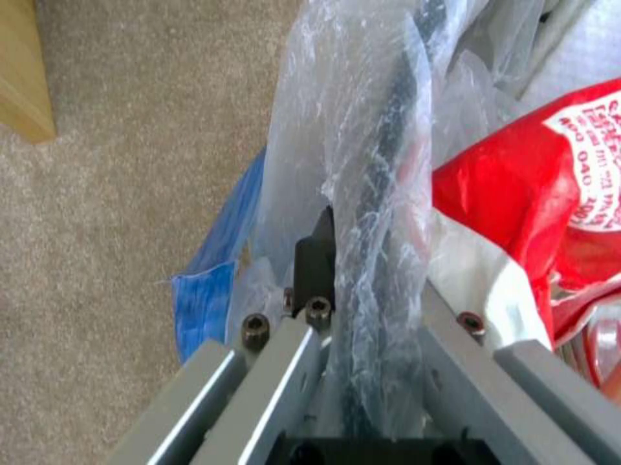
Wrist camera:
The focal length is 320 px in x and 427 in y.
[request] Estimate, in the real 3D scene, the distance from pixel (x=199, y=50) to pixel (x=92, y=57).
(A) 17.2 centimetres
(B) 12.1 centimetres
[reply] (B)
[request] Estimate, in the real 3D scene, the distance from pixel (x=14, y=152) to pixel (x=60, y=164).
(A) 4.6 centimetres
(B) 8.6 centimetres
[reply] (A)
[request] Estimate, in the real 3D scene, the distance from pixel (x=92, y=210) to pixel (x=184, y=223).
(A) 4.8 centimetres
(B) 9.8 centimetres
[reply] (B)
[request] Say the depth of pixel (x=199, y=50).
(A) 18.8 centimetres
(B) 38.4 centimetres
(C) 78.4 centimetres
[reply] (B)
